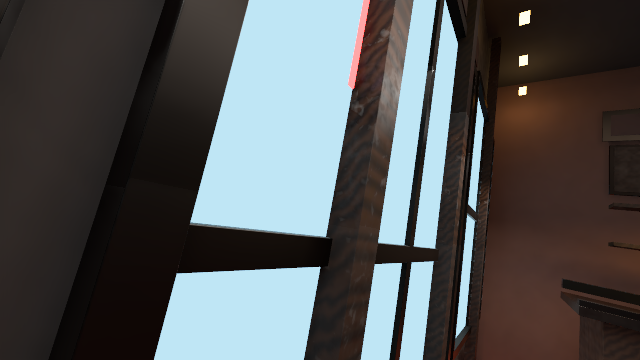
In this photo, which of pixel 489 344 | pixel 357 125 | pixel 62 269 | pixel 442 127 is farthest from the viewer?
pixel 489 344

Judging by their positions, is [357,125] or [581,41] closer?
[357,125]

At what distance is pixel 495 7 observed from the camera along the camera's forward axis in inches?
95.20

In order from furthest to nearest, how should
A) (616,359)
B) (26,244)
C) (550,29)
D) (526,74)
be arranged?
(526,74)
(550,29)
(616,359)
(26,244)

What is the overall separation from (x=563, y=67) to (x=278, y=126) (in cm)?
412.5

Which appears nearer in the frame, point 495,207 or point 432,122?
point 432,122

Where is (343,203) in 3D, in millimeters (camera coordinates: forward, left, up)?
(549, -52, -52)

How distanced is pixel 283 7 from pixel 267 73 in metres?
0.13

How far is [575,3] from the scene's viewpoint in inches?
88.30

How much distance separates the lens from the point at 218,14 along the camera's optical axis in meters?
0.30

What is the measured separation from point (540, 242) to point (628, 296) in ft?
3.04

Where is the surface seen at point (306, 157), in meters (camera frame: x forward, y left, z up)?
(0.496, 0.027, 0.045)

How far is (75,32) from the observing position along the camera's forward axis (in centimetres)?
26.5

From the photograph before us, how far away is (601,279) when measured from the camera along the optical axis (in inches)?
101.34

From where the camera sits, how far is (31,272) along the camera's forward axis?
9.81 inches

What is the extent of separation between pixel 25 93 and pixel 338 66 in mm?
491

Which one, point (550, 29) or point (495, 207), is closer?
point (550, 29)

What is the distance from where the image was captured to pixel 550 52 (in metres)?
2.81

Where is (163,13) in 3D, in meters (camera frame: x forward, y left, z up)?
(0.316, 0.198, 0.211)

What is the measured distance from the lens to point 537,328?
9.087ft

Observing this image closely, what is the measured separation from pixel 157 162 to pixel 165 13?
19.6 cm

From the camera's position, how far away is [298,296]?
49.7 centimetres

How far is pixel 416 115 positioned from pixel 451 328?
1349 mm
